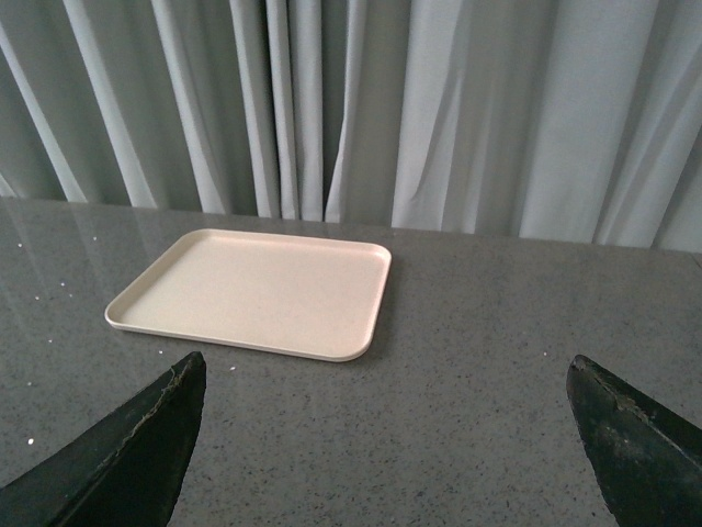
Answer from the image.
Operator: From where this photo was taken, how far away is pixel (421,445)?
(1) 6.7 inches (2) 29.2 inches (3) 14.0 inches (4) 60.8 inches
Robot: 3
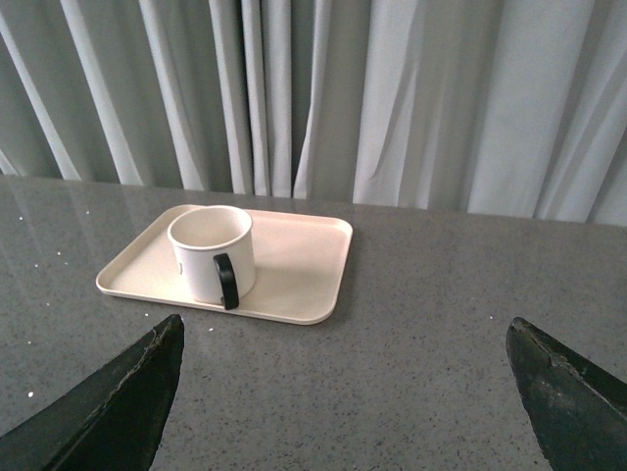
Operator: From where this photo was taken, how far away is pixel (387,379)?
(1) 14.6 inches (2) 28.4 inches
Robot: 1
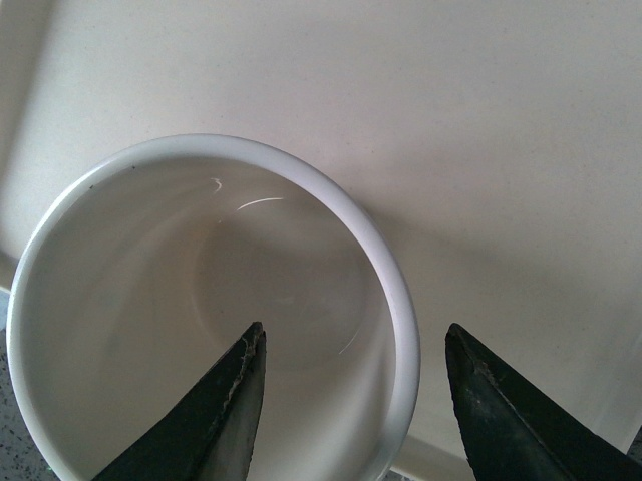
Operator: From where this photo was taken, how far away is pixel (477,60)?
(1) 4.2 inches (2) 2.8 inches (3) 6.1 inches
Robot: 3
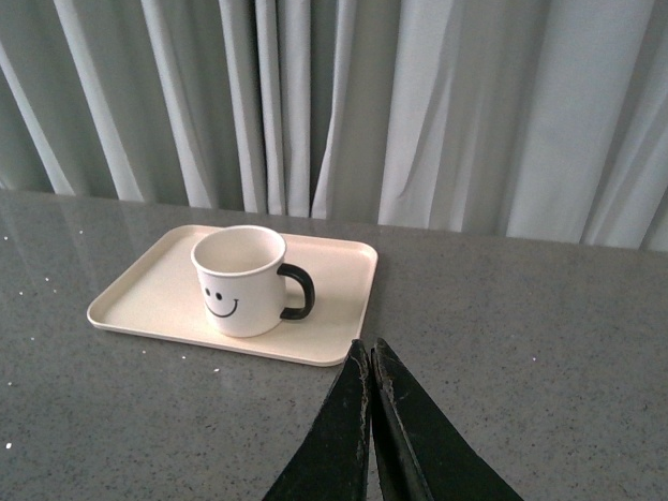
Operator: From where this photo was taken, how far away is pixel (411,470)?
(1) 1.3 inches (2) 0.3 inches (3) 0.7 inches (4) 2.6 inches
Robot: 4
